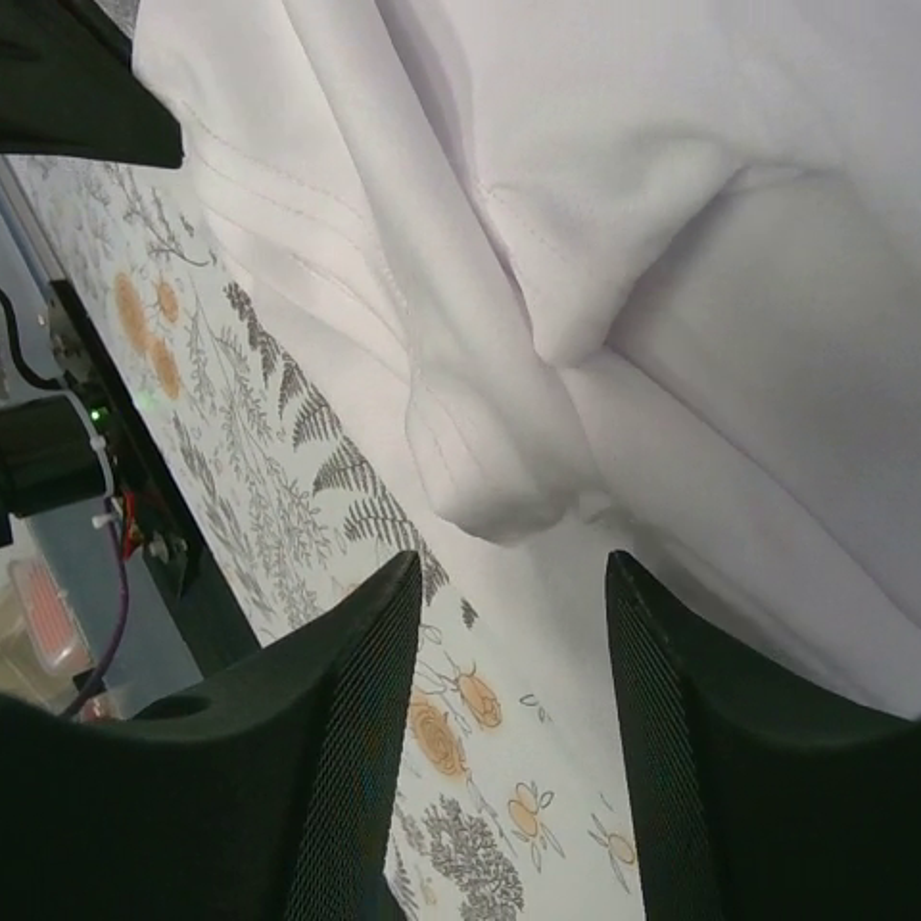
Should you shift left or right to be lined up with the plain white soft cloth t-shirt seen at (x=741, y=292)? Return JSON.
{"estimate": "right"}
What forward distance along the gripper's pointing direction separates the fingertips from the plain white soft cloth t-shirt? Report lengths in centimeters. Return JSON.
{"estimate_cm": 2.2}
